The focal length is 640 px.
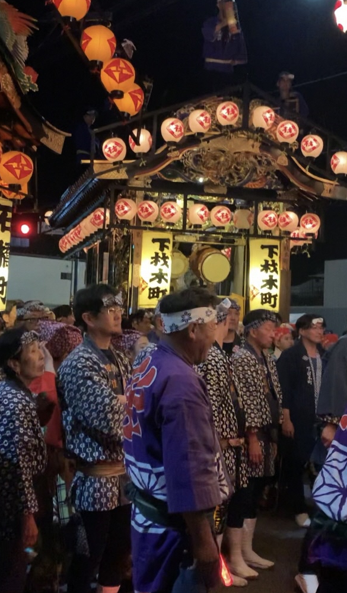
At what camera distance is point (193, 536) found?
2.80 metres

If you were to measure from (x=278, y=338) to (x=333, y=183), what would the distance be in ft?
19.6

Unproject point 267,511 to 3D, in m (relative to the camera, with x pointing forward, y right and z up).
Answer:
(7.80, 1.13, -2.60)

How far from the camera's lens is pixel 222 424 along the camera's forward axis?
17.1ft

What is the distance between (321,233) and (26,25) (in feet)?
28.1

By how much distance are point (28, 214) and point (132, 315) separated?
11.8 meters

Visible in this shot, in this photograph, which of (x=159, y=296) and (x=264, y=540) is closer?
(x=264, y=540)

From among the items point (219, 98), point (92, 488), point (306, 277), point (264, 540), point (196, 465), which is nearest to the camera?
point (196, 465)

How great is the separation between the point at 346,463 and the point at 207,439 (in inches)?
25.1

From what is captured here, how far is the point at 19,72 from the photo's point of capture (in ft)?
37.1

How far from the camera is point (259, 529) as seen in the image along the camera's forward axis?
23.2ft

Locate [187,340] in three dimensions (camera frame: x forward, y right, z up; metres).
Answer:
(3.20, 0.07, -0.22)

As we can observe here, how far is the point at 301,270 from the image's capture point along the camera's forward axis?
38384 mm

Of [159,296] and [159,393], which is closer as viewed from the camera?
[159,393]

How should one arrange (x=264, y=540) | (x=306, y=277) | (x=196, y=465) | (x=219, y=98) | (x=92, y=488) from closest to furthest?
(x=196, y=465)
(x=92, y=488)
(x=264, y=540)
(x=219, y=98)
(x=306, y=277)

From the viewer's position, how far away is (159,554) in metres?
2.92

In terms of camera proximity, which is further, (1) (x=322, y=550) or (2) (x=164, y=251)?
(2) (x=164, y=251)

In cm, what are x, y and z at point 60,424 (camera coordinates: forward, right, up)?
(468, -82, -93)

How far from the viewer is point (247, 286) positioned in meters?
15.1

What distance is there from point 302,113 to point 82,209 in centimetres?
635

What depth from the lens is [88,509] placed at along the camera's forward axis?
4000 mm

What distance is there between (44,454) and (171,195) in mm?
11897

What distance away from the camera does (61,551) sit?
190 inches
